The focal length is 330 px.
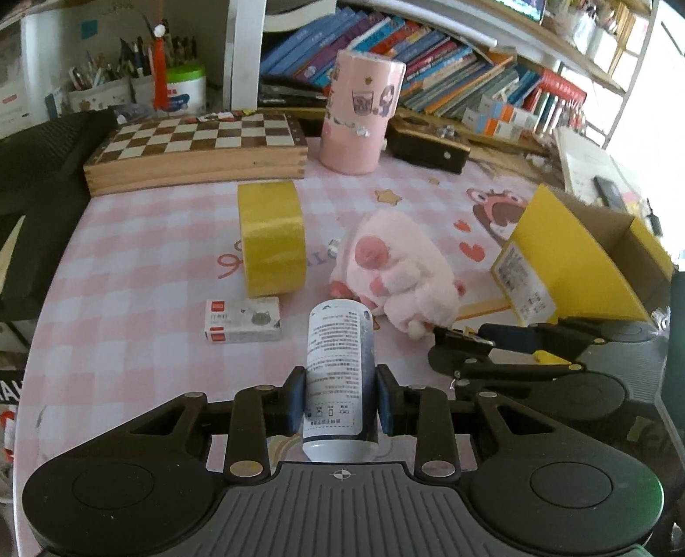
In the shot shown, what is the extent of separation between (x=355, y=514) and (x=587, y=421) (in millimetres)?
109

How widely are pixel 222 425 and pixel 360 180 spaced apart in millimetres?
383

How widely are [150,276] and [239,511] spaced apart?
0.865 feet

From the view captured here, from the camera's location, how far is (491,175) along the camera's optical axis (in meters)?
0.54

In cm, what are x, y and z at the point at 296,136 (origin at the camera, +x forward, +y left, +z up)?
(39.1, 5.8, 18.2)

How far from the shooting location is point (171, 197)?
0.34 metres

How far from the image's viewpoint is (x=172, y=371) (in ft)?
0.67

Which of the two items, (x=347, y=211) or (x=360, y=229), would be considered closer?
(x=360, y=229)

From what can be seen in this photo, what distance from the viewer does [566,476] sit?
47 mm

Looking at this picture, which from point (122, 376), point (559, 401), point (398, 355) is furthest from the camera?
point (398, 355)

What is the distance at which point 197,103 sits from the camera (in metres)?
0.47

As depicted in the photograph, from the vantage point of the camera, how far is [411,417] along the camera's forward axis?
0.10 metres

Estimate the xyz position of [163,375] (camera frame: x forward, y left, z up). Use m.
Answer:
(0.200, 0.126, -0.067)

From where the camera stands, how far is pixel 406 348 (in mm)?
253

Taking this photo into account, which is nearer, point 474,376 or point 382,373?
point 382,373

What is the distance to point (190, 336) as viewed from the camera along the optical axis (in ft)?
0.74

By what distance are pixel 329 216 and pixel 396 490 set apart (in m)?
0.32

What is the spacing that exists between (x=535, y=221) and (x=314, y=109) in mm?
394

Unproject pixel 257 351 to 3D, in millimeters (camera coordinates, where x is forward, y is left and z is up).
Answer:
(229, 62, -52)

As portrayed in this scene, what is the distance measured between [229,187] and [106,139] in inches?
8.59

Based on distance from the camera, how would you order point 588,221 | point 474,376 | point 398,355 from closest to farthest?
1. point 474,376
2. point 398,355
3. point 588,221

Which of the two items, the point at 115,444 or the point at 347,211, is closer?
the point at 115,444

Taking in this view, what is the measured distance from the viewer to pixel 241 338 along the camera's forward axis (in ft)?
0.75
